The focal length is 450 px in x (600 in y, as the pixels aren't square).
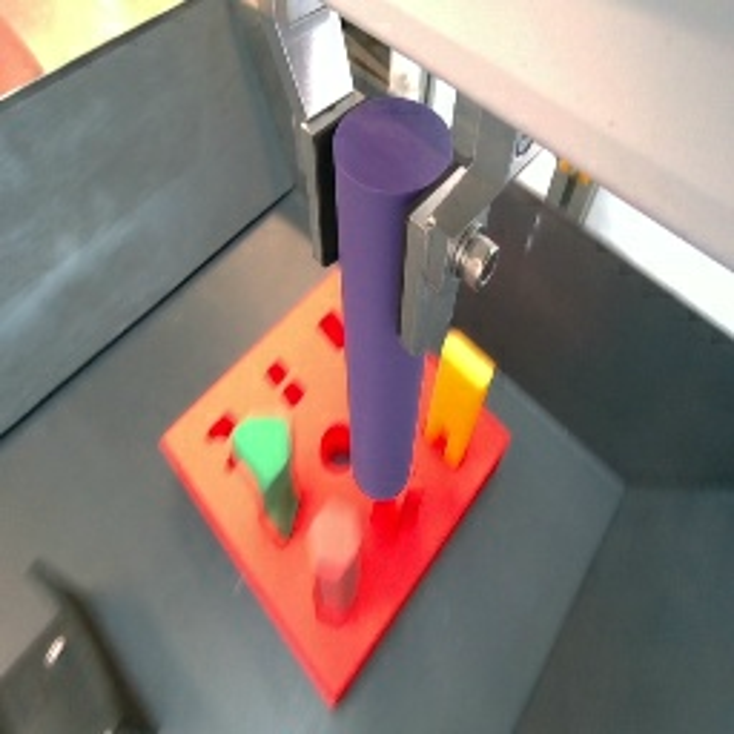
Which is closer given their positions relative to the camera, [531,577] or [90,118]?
[531,577]

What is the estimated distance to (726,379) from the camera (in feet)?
1.148

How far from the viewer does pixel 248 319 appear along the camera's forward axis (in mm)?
533

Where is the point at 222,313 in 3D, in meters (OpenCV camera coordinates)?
(-0.163, -0.047, 0.535)

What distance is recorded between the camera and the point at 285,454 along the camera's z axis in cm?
29.5

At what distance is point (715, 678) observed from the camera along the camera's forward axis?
30.0cm

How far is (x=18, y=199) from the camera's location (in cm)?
46.6

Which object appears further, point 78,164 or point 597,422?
point 78,164

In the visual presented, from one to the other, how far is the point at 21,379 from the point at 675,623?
624 mm

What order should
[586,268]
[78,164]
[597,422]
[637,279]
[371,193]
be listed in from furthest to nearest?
[78,164]
[597,422]
[586,268]
[637,279]
[371,193]

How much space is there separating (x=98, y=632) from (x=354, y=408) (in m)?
0.319

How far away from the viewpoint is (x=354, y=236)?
12.5 cm

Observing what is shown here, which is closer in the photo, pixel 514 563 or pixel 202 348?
pixel 514 563

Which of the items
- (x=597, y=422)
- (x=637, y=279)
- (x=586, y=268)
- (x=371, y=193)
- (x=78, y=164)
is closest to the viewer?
(x=371, y=193)

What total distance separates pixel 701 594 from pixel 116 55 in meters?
0.698

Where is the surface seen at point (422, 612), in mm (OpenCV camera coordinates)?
(57, 164, 397)

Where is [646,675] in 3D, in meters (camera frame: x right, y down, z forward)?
(0.211, 0.170, 0.325)

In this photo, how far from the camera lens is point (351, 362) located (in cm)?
16.8

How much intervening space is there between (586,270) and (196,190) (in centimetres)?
45.0

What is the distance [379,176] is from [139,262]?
49.1 centimetres

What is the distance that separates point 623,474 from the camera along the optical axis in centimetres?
44.6

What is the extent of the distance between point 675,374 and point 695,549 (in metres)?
0.108

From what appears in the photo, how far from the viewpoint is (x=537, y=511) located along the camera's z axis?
17.22 inches
